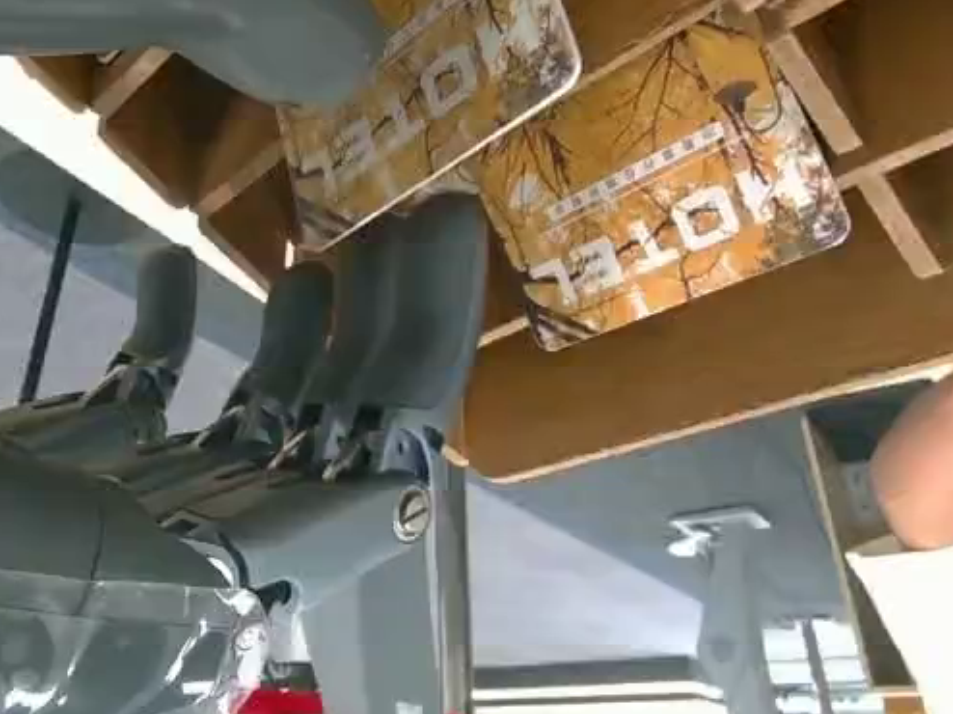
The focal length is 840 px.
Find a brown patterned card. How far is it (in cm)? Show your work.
Location: (660, 193)
Edge pixels: (507, 243), (806, 118)
Size in pixels = √((806 - 507)² + (243 - 118)²) = 324 px
True size ≈ 5.1 cm
Depth = focal length · true size / size in pixels = 840 · 5.1 / 324 = 13.2 cm
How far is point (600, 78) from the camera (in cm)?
13.6
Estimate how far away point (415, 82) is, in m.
0.121
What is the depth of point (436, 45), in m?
0.118
